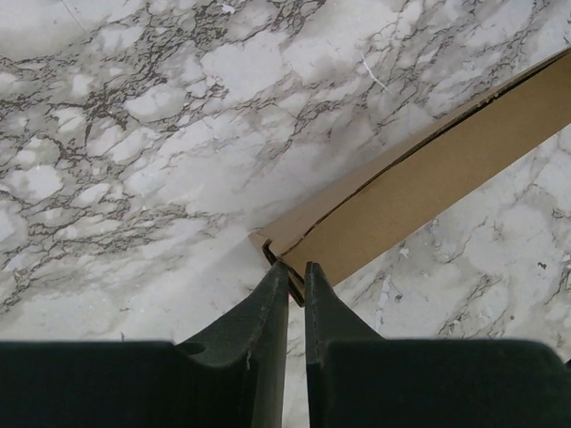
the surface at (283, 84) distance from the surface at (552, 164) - 0.241 m
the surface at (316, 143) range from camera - 0.303 m
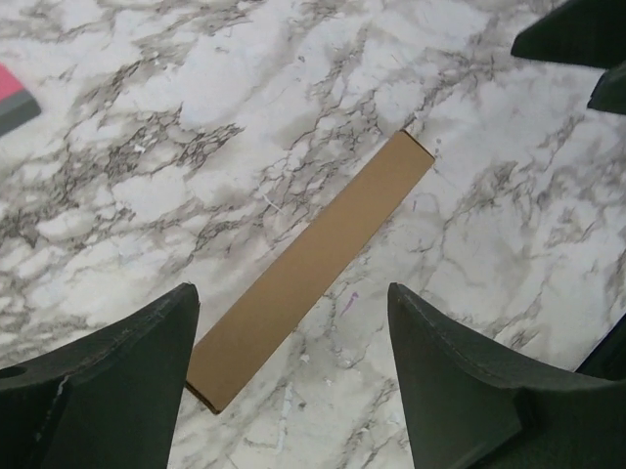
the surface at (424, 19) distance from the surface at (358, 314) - 0.355 m
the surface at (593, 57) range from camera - 0.246 m
